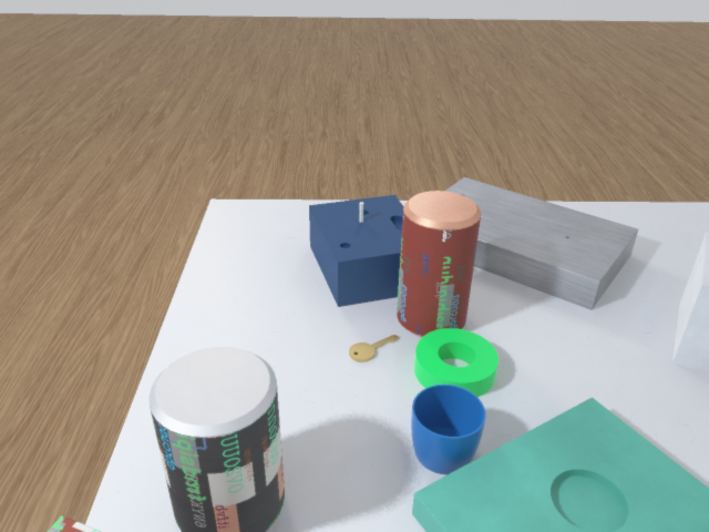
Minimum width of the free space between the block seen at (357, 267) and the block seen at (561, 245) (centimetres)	1.1 cm
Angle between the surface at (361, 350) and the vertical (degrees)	89°
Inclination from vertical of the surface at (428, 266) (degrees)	0°
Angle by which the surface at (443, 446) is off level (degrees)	89°
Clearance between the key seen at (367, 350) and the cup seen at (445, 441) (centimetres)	8.9 cm
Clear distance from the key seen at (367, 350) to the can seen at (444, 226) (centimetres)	1.1 cm
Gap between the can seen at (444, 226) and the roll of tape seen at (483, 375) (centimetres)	0.5 cm
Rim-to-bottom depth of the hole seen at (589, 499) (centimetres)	0.7 cm
